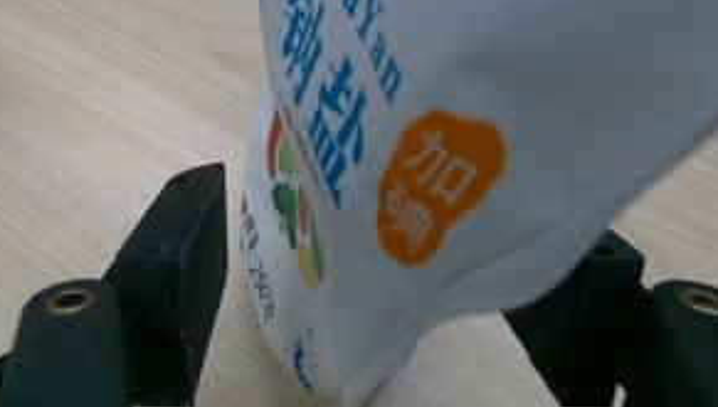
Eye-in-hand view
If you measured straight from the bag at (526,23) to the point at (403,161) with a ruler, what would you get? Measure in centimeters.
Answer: roughly 2 cm
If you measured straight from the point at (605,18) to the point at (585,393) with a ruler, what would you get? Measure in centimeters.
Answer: roughly 6 cm
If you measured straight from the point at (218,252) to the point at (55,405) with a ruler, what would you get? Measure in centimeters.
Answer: roughly 4 cm
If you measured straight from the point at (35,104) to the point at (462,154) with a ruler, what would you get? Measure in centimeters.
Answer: roughly 19 cm
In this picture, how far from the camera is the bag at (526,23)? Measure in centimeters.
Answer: roughly 4 cm
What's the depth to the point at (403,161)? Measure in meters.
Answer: roughly 0.05 m
